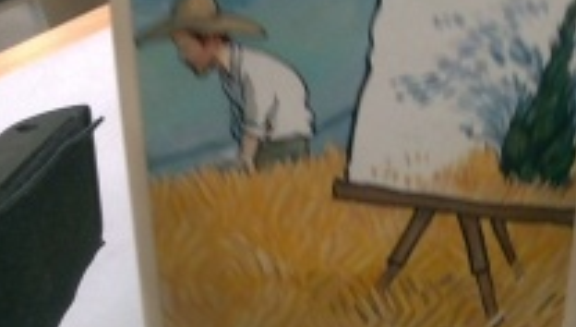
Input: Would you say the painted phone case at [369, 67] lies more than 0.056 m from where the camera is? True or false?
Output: true
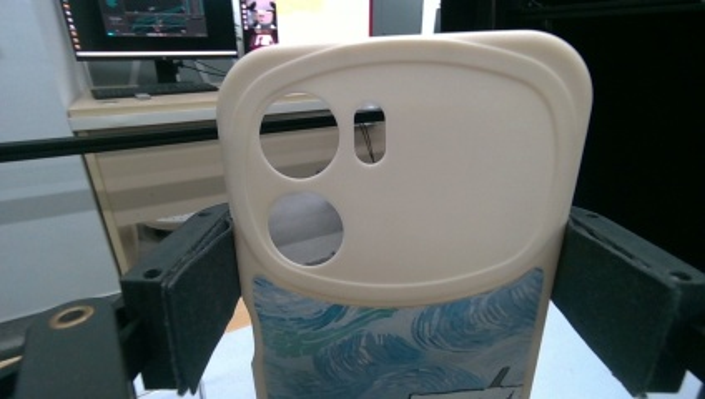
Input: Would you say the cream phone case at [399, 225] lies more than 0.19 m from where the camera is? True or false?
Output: false
